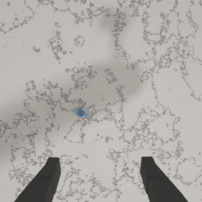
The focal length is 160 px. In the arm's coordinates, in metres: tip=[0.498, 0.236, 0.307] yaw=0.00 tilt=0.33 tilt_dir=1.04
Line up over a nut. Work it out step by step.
Nut: at (80, 115)
Where the gripper would land: (81, 112)
Error right in the picture ≈ -0.002 m
Error up in the picture ≈ -0.007 m
Picture right, in the arm's axes = (cos(yaw), sin(yaw)) = (cos(0.00), sin(0.00)) = (1.000, 0.000)
Picture up, in the arm's axes = (-sin(yaw), cos(yaw)) = (0.000, 1.000)
Move = error right × picture right + error up × picture up = -0.002 × (1.000, 0.000) + (-0.007) × (0.000, 1.000) = (-0.002, -0.007) m
Target = tip + move = (0.498, 0.236) + (-0.002, -0.007) = (0.496, 0.229) m
Length of the move = √((-0.002)² + (-0.007)²) = 0.007 m
Lined up before moving (within 0.02 m)? 0.007 < 0.02, so yes
